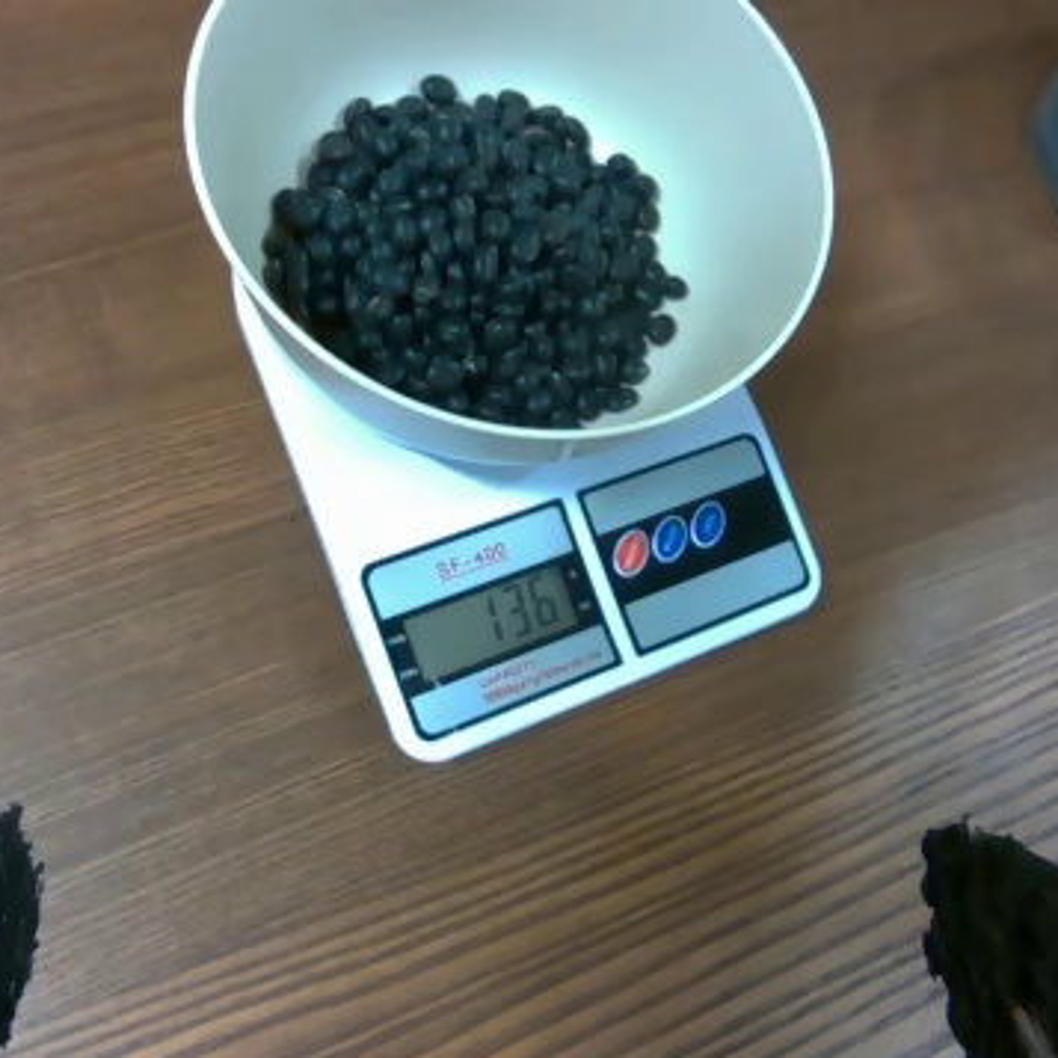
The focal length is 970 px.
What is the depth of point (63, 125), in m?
0.331
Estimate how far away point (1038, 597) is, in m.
0.356
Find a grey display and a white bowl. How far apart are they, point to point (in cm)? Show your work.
Grey display: at (517, 611), depth ≈ 29.5 cm
White bowl: at (668, 72), depth ≈ 29.6 cm
Gap in the image plane ≈ 17.3 cm
Depth gap = 29.6 − 29.5 = 0.1 cm
Distance = √(gap in the image plane² + depth gap²) = √(17.3² + 0.1²) = 17.3 cm
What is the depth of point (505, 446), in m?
0.226
